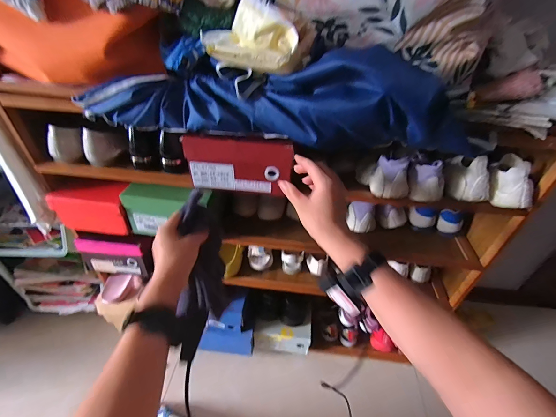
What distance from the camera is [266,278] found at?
2.505 ft

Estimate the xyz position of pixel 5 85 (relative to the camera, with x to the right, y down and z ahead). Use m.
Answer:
(-0.465, -0.211, 0.467)

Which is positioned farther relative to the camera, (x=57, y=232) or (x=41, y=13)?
(x=57, y=232)

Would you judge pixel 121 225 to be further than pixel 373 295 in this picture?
Yes

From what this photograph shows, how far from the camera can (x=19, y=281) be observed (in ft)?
2.951

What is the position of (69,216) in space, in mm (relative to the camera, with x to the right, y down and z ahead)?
(-479, 18, 629)

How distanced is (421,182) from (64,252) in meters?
0.936

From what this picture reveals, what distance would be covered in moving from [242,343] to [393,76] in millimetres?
851

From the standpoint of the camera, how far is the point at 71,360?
1.078 metres

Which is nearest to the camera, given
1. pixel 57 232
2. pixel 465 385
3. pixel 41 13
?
pixel 465 385

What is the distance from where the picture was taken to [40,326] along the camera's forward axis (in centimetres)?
107.7

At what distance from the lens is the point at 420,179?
1.670 ft

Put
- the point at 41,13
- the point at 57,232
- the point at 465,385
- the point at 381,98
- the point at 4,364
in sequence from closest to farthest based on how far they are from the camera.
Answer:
1. the point at 465,385
2. the point at 381,98
3. the point at 41,13
4. the point at 57,232
5. the point at 4,364

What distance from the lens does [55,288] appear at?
0.946 meters

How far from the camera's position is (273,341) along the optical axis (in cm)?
91.6

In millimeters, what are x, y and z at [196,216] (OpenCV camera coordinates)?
(-142, 13, 474)

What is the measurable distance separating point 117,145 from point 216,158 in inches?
10.32

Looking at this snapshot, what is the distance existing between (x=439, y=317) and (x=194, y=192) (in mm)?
415

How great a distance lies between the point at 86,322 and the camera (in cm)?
116.3

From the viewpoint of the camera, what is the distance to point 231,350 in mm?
891

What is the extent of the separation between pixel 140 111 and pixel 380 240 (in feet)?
2.154

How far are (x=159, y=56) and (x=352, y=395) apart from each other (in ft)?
3.144

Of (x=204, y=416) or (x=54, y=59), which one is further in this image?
(x=204, y=416)
